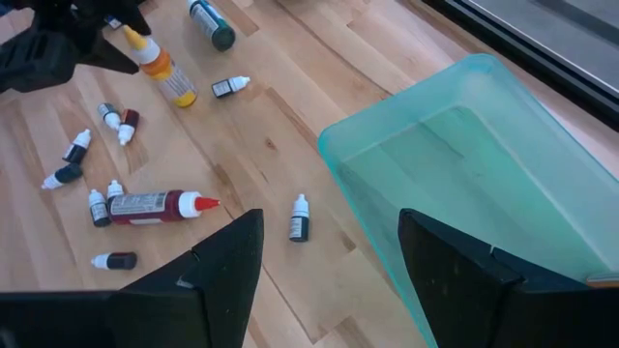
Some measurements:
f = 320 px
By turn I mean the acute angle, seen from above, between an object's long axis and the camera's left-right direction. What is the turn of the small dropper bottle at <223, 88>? 22°
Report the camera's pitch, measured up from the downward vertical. 24°
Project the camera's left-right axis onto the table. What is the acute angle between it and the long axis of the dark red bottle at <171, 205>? 3°
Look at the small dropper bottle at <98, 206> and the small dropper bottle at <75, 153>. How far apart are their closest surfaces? 5.9 centimetres
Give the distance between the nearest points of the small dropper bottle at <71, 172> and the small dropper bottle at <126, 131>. 6.0 centimetres
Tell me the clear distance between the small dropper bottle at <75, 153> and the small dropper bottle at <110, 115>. 2.4 centimetres
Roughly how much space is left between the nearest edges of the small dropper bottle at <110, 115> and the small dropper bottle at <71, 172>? 6.1 centimetres
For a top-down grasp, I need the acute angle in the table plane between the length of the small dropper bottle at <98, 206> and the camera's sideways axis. 60°
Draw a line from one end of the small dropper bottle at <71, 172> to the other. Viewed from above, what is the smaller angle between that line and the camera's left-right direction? 30°
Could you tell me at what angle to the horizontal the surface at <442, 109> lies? 0°
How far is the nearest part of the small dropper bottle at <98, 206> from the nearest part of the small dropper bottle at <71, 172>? 4.2 centimetres
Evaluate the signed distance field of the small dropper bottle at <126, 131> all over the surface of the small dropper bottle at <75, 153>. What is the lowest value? 5.1 centimetres
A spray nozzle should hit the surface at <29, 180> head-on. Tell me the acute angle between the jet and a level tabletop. 90°
